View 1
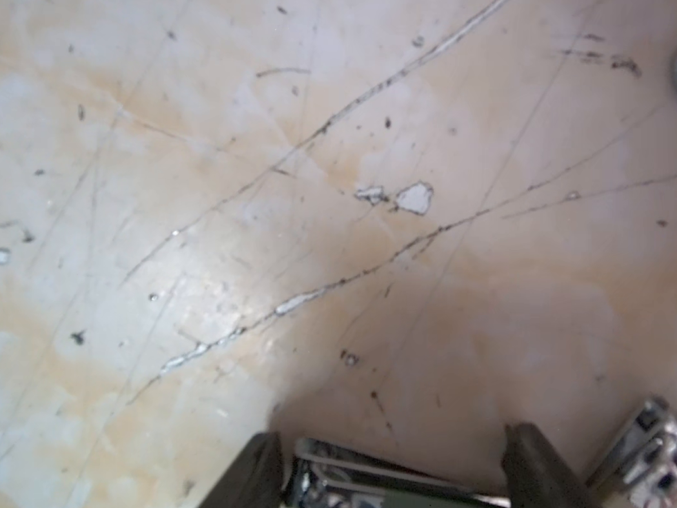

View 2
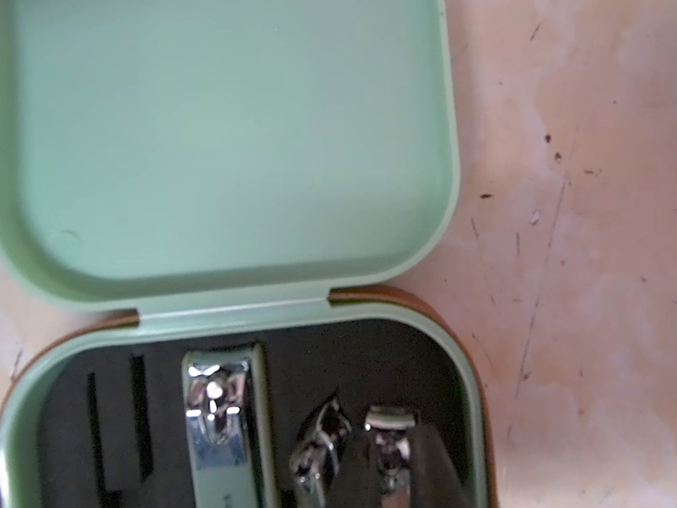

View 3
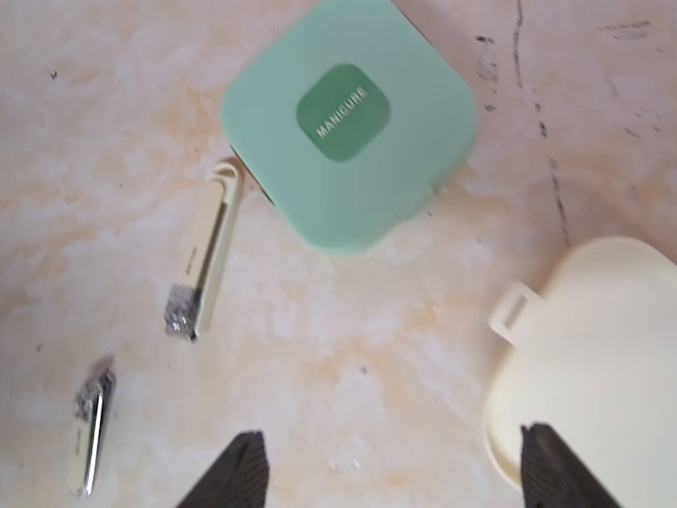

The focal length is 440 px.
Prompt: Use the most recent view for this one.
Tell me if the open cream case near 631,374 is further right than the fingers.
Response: yes

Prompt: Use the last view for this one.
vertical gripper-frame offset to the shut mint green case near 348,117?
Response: The vertical component of the shut mint green case near 348,117's offset from the gripper axis, in the wrist image, is 1.3 in up.

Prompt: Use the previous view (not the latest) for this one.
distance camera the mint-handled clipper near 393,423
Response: The camera's distance to the mint-handled clipper near 393,423 comes out to 4.2 in.

